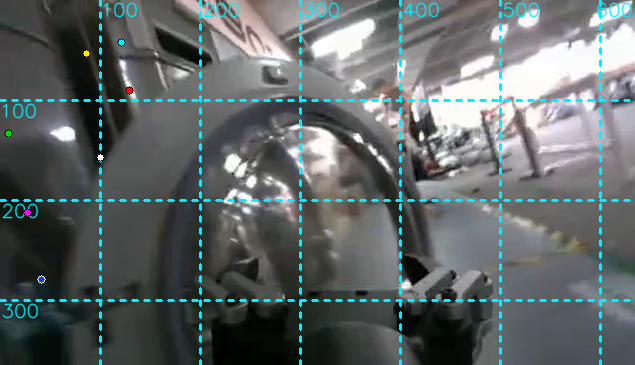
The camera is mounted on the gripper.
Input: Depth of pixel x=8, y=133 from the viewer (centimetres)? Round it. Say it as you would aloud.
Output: Twenty-five centimetres.
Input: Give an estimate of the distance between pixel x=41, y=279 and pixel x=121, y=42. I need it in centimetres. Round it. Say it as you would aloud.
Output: Thirty-one centimetres.
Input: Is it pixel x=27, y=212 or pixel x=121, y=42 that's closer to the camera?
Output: Pixel x=27, y=212.
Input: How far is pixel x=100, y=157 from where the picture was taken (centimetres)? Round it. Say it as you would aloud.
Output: Thirty-seven centimetres.
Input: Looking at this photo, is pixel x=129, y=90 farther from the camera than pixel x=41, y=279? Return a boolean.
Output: True
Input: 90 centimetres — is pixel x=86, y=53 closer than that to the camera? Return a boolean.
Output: True
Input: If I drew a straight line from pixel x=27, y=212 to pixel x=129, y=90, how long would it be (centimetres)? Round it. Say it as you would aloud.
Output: Twenty-two centimetres.
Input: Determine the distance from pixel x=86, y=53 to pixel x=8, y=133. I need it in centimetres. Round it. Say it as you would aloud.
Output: Twenty centimetres.
